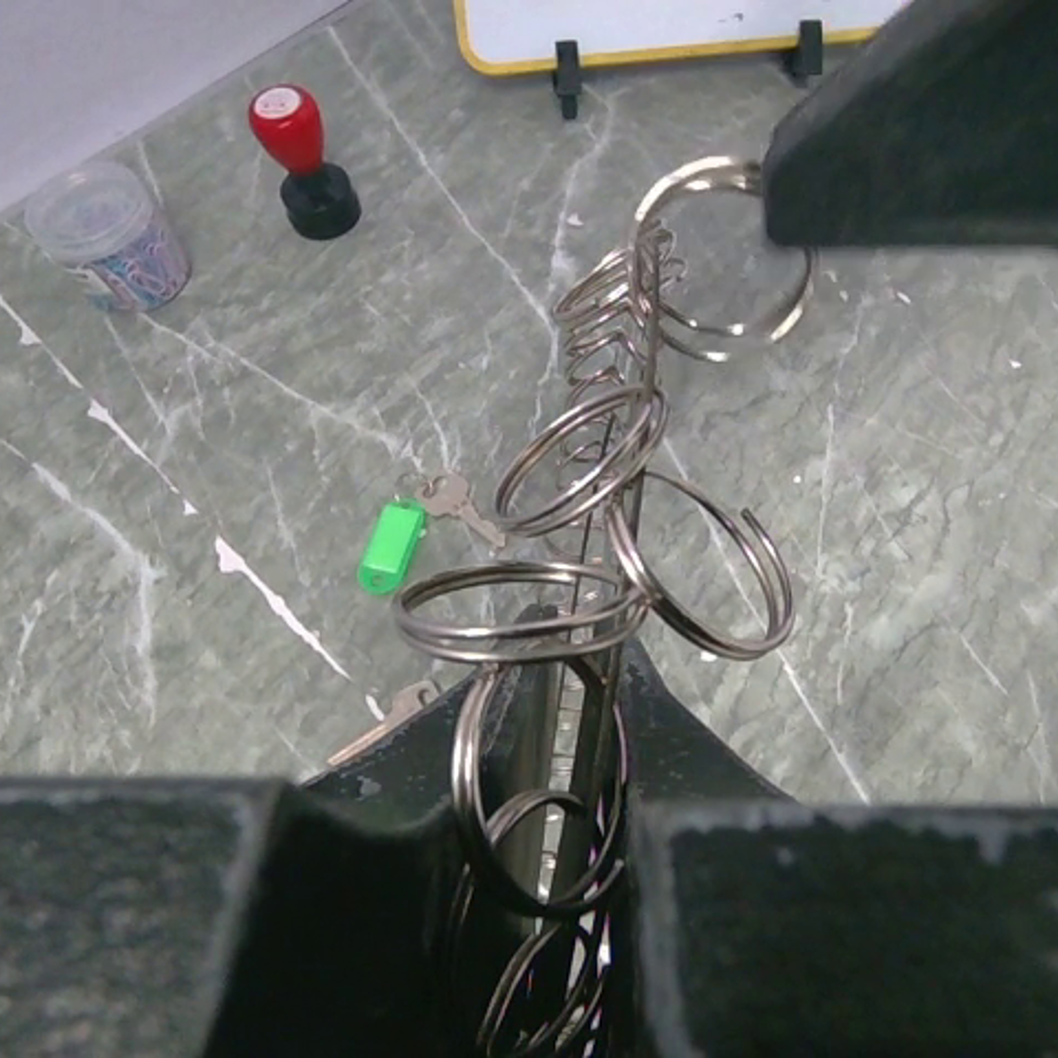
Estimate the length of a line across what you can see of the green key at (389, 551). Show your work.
Physical size ≈ 4.6 cm
Edge pixels: (374, 591), (409, 500)
Size in the image = √((409 - 374)² + (591 - 500)²) = 97 px
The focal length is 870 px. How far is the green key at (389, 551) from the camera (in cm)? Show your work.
Depth = focal length · physical size / size in the image = 870 · 4.6 / 97 = 41.3 cm
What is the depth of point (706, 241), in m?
0.48
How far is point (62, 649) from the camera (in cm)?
38.8
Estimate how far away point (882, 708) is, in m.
0.36
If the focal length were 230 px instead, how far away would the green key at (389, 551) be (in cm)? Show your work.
Depth = focal length · physical size / size in the image = 230 · 4.6 / 97 = 10.9 cm
